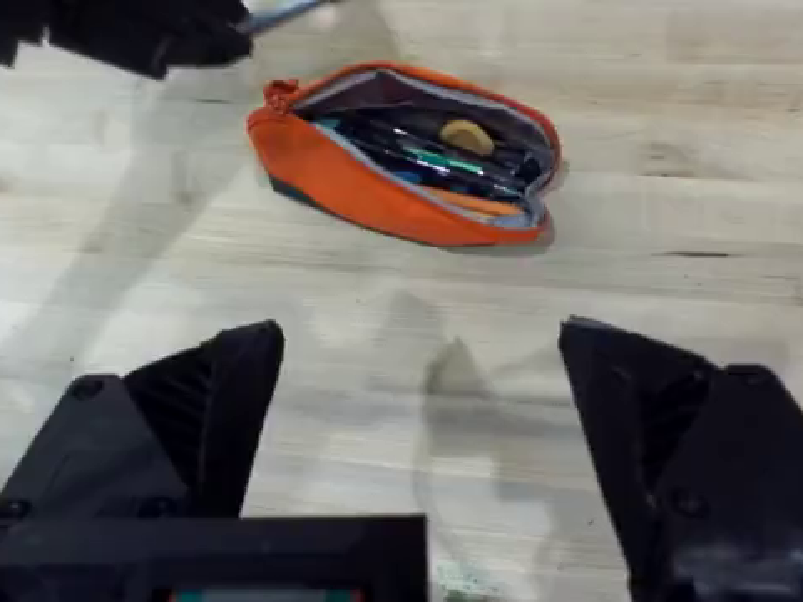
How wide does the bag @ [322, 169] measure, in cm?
11.1
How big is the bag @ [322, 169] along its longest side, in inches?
8.2
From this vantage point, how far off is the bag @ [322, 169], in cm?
43.1
